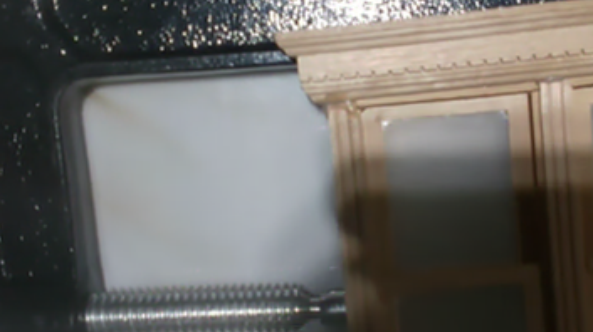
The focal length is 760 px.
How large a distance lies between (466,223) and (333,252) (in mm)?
47

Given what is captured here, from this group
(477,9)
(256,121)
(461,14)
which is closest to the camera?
(461,14)

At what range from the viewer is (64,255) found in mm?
253

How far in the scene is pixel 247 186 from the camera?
25.9cm

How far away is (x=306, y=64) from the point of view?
0.734 ft

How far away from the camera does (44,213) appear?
0.25 metres

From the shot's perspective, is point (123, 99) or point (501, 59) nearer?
point (501, 59)

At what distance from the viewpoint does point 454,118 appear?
0.778 ft

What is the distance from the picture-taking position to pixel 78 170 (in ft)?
0.84

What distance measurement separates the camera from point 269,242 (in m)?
0.26

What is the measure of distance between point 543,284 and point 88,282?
149 mm

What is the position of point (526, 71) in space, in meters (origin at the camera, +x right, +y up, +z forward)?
(0.068, 0.028, 0.221)

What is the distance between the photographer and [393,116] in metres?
0.24

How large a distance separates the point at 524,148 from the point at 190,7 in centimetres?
11.3

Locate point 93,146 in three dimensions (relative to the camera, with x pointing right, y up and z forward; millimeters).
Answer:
(-69, 6, 262)

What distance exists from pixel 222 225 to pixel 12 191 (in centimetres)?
6.8

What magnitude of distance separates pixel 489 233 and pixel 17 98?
0.16m

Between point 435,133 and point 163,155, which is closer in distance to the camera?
point 435,133

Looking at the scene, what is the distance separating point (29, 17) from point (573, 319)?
0.632 ft

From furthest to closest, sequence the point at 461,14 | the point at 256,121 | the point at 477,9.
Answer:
the point at 256,121
the point at 477,9
the point at 461,14

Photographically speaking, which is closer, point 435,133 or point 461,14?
point 461,14

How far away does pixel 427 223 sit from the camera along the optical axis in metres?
0.24

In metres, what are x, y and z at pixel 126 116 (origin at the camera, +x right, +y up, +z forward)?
(-0.057, 0.017, 0.260)
